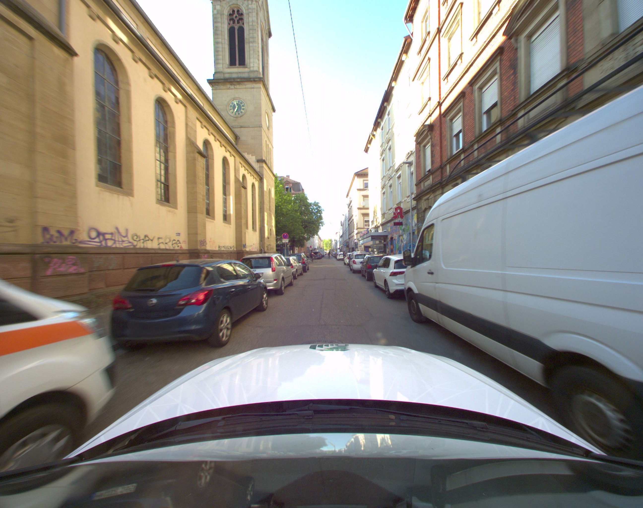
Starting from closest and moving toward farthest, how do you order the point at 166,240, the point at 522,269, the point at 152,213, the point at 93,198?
the point at 522,269
the point at 93,198
the point at 152,213
the point at 166,240

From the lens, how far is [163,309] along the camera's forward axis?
366cm

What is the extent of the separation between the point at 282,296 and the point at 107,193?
6.25 meters

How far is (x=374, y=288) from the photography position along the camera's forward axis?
10.2 meters

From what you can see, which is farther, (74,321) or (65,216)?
(65,216)

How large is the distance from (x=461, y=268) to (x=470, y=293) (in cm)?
37

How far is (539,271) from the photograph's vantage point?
6.92 ft

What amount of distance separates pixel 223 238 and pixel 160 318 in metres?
12.7

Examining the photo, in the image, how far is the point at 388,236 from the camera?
2310 cm

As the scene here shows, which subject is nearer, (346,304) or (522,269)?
(522,269)

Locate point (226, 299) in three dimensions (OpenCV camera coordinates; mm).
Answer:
(-1715, 802, 4138)

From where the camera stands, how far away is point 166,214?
10016 millimetres

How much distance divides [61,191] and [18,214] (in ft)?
3.16

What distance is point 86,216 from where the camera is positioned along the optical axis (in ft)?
21.9

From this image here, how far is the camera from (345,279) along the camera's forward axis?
542 inches

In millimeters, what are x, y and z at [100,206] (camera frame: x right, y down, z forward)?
(-6639, -1351, 7096)

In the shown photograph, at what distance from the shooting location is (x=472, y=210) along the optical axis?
3.11m

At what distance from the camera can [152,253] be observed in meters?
9.01

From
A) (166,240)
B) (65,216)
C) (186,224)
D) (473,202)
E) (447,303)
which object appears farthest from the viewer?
(186,224)

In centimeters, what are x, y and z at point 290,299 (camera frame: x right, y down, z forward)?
(-118, 153, 797)

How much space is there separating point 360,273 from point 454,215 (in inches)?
543

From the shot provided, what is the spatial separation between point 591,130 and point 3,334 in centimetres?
393

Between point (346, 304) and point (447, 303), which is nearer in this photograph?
point (447, 303)
